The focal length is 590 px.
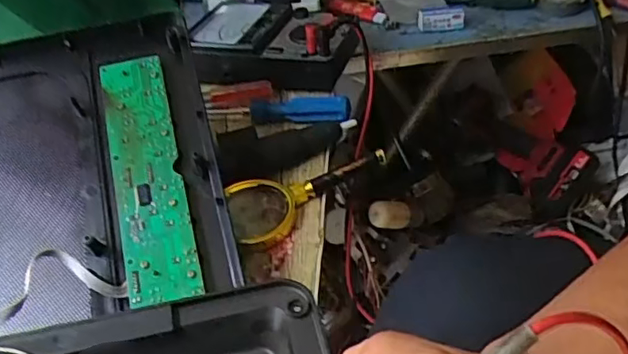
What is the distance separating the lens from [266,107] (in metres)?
0.548

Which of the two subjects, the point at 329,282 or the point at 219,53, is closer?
the point at 219,53

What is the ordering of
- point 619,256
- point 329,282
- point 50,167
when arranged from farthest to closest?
1. point 329,282
2. point 50,167
3. point 619,256

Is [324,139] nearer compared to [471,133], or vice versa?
[324,139]

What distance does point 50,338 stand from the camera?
1.078 feet

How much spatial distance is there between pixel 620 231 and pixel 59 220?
33.09 inches

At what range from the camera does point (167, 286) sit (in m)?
0.384

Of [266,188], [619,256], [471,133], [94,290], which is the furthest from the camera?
[471,133]

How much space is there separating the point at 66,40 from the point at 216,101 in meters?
0.150

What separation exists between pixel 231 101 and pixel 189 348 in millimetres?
292

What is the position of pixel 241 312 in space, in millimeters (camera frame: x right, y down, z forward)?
(-42, 79, 345)

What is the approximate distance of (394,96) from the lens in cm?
97.9

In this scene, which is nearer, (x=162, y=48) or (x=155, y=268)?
(x=155, y=268)

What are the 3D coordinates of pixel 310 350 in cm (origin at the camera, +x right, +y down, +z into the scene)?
(-0.2, 9.5, 32.7)

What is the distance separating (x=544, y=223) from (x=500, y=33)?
0.341 meters

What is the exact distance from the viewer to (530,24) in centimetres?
70.5

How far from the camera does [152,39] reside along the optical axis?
47.7 cm

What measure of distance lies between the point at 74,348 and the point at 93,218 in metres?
0.109

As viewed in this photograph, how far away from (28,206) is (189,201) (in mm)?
112

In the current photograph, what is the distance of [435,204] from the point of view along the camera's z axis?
0.925 metres

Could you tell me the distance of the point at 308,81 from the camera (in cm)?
58.3

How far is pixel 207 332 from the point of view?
344 millimetres

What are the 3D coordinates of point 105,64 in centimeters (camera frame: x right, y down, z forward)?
(-16.4, -8.9, 46.8)
